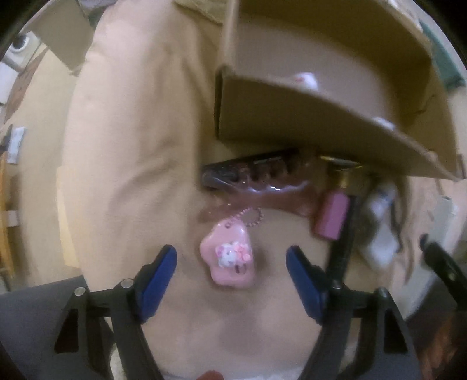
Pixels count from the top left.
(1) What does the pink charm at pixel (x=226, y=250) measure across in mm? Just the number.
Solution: 36
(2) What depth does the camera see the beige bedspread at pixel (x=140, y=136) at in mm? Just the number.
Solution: 130
